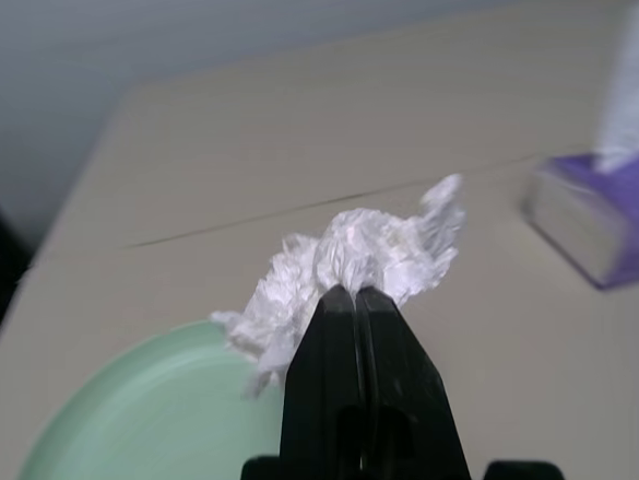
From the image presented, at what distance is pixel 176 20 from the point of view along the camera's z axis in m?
1.094

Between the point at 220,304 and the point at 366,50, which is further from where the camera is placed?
the point at 366,50

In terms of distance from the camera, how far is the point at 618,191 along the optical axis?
11.13 inches

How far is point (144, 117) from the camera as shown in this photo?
72.7 centimetres

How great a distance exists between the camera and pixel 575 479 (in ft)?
0.708

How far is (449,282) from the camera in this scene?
0.331 m

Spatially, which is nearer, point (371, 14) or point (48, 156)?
point (371, 14)

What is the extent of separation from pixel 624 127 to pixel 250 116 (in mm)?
486

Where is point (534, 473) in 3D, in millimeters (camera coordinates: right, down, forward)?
(29, 31, 57)

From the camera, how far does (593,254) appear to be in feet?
0.987

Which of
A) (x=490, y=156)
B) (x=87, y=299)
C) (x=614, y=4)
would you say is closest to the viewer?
(x=87, y=299)

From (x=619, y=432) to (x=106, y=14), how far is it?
4.215ft

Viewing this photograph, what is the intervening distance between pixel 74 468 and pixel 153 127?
21.90 inches

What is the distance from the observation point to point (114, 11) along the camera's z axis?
107.2 centimetres

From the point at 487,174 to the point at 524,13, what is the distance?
576 millimetres

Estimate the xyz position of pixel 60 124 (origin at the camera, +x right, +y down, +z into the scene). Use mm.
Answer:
(-773, -346, 1265)

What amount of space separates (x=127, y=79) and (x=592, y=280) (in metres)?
1.238

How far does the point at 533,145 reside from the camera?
46.1cm

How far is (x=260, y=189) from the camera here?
0.480 meters

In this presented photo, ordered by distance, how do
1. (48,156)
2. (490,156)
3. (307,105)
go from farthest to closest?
(48,156) > (307,105) > (490,156)

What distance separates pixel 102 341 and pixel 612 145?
40.4 centimetres

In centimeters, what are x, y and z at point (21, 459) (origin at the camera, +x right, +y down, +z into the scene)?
(-19.3, 14.3, 26.9)

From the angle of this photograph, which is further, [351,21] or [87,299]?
[351,21]
